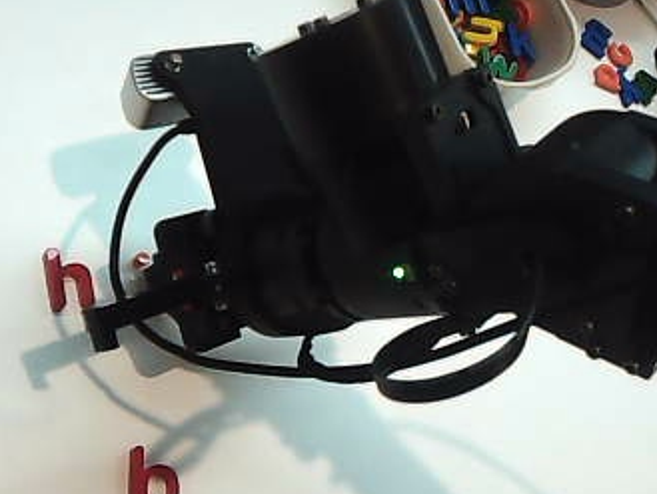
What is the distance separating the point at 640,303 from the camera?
0.256 meters

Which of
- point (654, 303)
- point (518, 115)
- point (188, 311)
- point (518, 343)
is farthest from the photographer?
point (518, 115)

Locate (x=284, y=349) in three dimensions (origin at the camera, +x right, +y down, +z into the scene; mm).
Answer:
(-24, 56, 495)

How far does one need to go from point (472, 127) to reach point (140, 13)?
31.2cm

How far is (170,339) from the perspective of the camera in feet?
1.507

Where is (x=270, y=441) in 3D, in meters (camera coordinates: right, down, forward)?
(-0.030, 0.101, 0.470)

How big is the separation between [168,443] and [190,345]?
0.252ft

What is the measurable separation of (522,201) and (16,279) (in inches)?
10.87

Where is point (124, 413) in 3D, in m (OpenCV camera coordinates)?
(-0.099, 0.081, 0.442)

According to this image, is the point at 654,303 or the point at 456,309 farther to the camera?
the point at 456,309

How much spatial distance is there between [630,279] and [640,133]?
0.055 meters

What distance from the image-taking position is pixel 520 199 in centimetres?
27.1

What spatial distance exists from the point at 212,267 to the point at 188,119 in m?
0.066

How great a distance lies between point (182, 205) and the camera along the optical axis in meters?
0.507

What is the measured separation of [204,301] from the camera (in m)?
0.382

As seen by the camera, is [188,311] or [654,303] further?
[188,311]

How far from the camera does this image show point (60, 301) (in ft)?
1.471

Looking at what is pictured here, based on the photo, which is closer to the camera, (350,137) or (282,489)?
(350,137)

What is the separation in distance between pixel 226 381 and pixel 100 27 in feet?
0.719

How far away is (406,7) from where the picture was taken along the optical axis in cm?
29.4

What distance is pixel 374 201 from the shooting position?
306mm

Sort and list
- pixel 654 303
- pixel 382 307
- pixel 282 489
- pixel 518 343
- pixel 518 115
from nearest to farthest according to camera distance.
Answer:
pixel 654 303 → pixel 518 343 → pixel 382 307 → pixel 282 489 → pixel 518 115

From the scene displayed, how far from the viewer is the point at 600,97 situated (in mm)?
725
